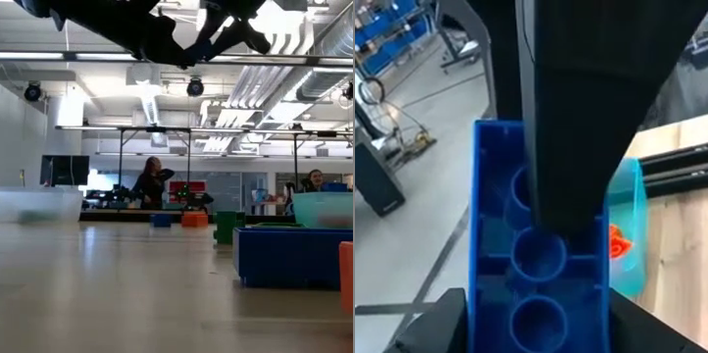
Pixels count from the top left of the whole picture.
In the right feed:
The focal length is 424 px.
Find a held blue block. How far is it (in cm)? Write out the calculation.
Position in the image: (540, 266)
Edges: (468, 263), (608, 263)
Apparent span = 608 − 468 = 140 px
Physical span ≈ 3.1 cm
Distance = focal length × physical span / apparent span = 424 × 3.1 / 140 = 9.4 cm
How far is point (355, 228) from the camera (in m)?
3.575
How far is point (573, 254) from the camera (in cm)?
9.7
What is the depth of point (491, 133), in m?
0.103
